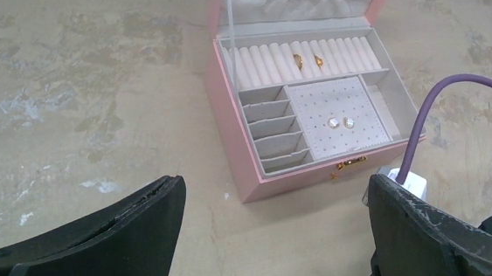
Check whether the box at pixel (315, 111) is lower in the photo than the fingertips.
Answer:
No
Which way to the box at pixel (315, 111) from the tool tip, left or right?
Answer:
Right
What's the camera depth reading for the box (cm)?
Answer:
43.0 centimetres
